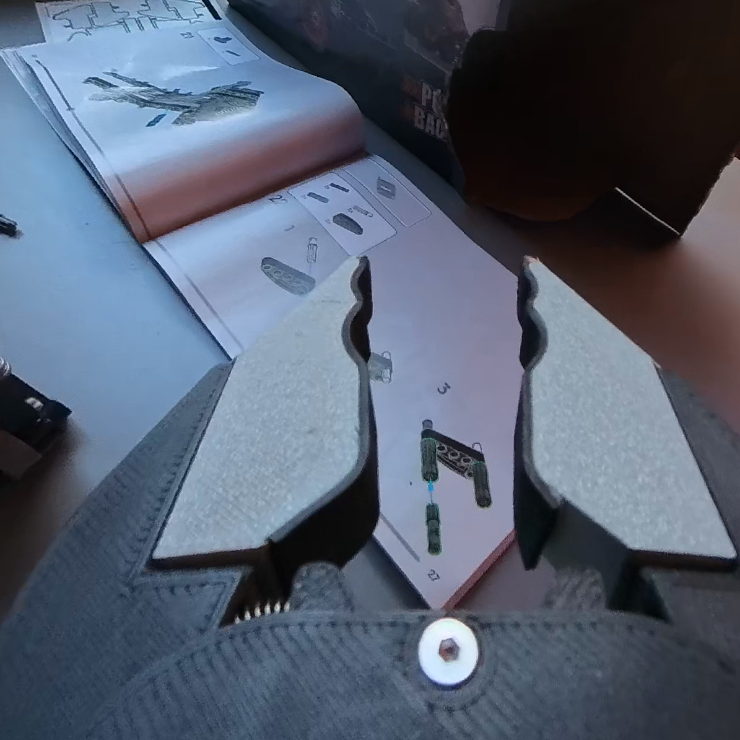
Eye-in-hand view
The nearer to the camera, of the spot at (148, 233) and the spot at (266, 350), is the spot at (266, 350).
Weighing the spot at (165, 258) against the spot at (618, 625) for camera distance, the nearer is the spot at (618, 625).
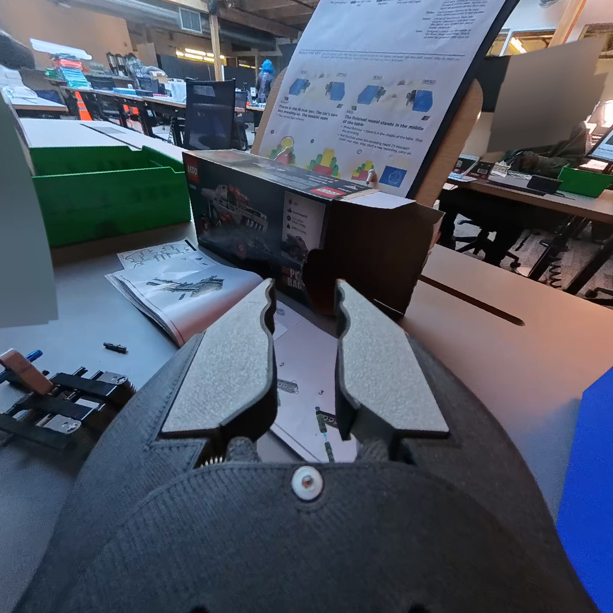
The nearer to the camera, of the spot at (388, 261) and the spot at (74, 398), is the spot at (74, 398).
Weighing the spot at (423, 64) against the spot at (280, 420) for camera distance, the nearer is the spot at (280, 420).
